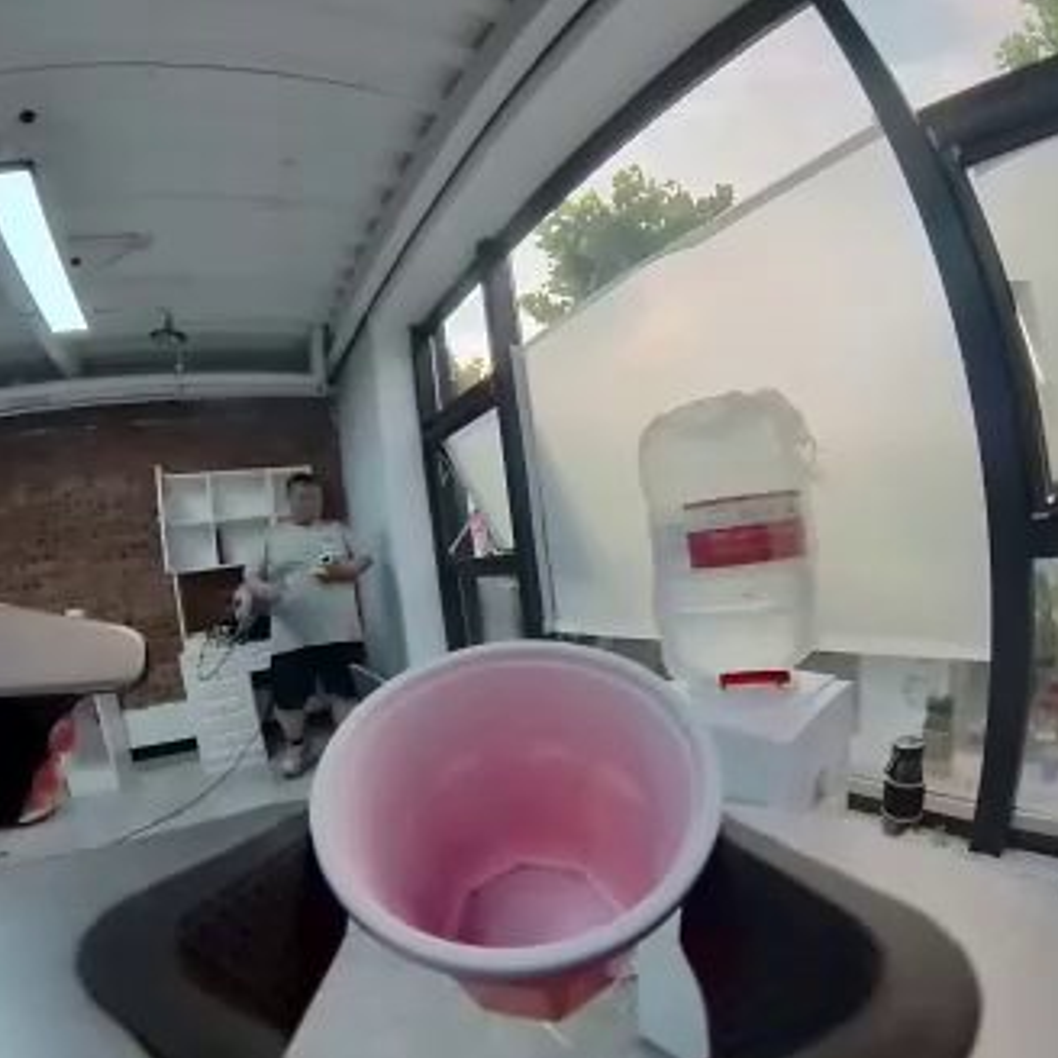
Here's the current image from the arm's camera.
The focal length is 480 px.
The bottle at <720, 462> is roughly 0.24 metres across.
In this photo, of the bottle at <720, 462> and the small pink container at <514, 808>, the one closer to the camera is the small pink container.
